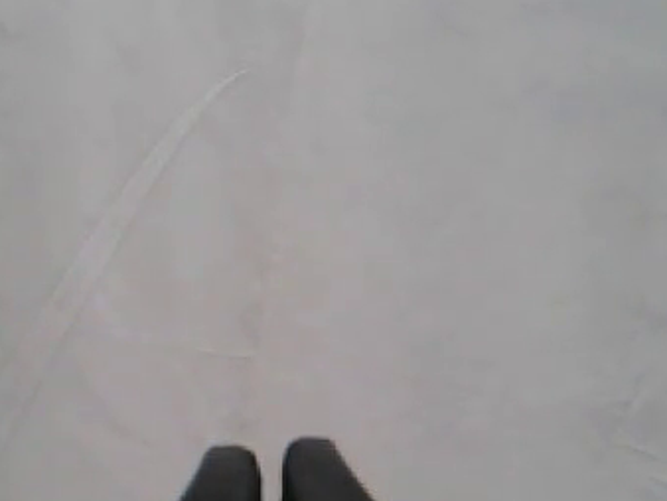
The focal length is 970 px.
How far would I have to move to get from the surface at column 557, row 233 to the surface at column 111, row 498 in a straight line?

Around 372 mm.

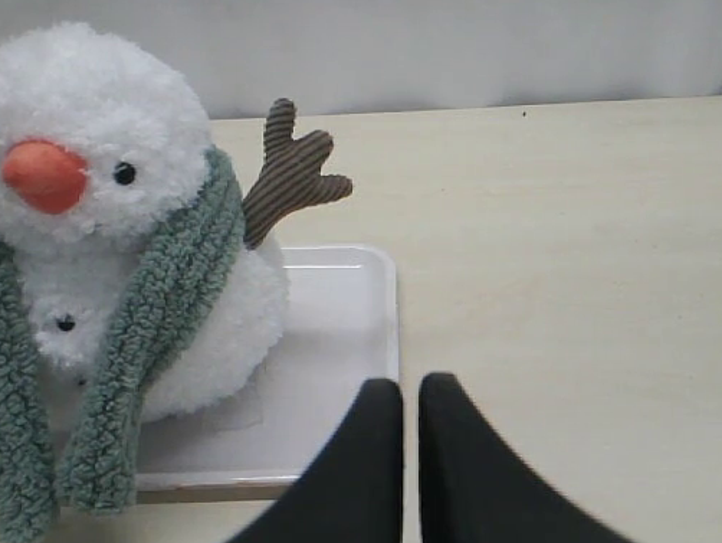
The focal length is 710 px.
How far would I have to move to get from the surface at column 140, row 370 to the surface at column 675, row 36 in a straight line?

Around 606 mm.

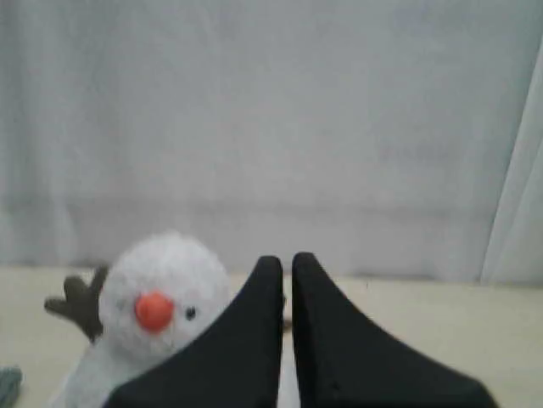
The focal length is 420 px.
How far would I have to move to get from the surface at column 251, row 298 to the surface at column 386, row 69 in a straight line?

Around 615 mm.

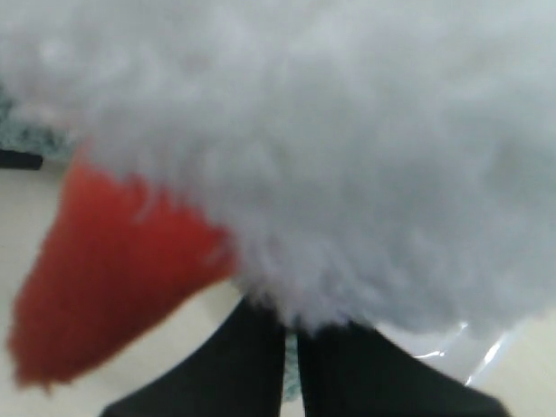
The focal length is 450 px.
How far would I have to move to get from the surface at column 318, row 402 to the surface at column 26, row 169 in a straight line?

Around 173 mm.

